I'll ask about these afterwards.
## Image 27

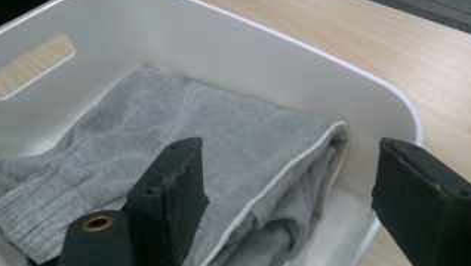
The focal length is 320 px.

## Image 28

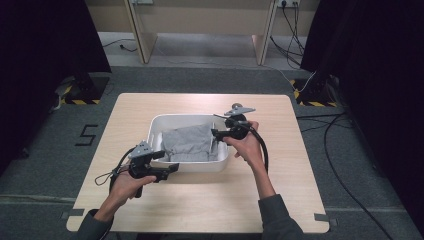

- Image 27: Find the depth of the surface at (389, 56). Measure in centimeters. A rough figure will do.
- 31 cm
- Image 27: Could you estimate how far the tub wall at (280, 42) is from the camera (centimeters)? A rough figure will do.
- 20 cm
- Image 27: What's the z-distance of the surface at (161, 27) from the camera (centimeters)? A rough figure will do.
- 28 cm
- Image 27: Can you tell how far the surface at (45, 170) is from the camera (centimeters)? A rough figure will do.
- 22 cm
